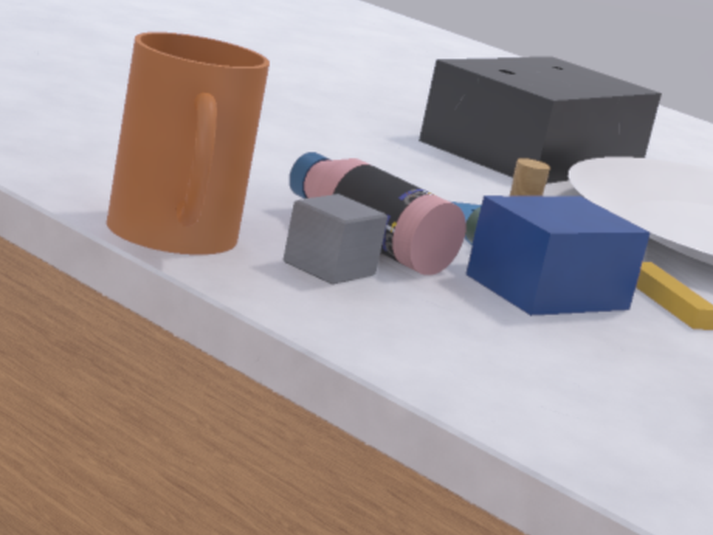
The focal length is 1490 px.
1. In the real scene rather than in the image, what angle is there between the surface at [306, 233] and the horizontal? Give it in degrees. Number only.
90
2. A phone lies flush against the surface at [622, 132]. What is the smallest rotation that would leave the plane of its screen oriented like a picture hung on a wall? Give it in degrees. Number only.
0
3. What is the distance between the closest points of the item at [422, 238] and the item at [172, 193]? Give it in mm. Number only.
56
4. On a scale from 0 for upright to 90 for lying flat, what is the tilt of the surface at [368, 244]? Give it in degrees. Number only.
0
